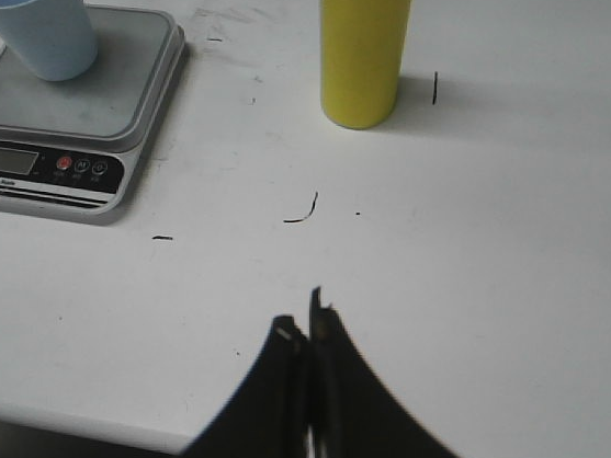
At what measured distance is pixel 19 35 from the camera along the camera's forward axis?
0.38 m

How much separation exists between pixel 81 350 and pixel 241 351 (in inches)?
4.31

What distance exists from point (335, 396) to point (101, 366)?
326 millimetres

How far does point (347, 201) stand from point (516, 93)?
0.606 feet

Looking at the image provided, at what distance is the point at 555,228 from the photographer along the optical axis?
0.41 meters

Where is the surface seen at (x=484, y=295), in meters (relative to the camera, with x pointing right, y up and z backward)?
(0.125, -0.046, -0.384)

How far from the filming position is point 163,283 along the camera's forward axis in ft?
1.29

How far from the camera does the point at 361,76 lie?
40.4 centimetres

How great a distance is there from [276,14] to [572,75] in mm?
278

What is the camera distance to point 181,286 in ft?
1.29

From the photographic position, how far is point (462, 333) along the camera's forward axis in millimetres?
371

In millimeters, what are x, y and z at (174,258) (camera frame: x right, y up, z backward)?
(-98, -22, -404)

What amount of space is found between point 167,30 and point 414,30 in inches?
9.05

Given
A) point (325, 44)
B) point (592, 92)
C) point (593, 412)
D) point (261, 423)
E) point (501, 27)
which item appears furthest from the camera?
point (501, 27)

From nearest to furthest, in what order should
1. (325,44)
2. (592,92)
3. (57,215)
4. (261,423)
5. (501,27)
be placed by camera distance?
(261,423) < (325,44) < (57,215) < (592,92) < (501,27)

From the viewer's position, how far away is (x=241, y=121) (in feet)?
1.53

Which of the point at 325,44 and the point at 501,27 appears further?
the point at 501,27

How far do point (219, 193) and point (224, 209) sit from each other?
0.02 metres

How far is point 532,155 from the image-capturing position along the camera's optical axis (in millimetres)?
441

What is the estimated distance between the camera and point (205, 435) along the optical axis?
0.07 meters

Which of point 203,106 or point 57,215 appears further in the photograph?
point 203,106

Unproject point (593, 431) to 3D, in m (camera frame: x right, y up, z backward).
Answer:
(0.176, -0.123, -0.340)
